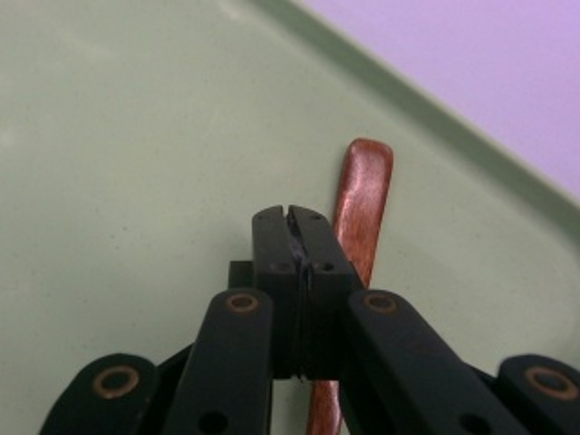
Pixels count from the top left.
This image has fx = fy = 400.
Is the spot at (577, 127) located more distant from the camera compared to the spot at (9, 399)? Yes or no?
yes

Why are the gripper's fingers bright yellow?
They aren't yellow; they're black.

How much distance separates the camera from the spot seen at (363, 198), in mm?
approx. 134 mm

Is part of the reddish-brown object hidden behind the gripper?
Yes, part of it is.

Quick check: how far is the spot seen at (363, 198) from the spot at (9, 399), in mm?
approx. 128 mm

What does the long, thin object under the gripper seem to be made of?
It seems to be made of smooth, polished wood.

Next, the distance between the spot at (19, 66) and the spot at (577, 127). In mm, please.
approx. 216 mm

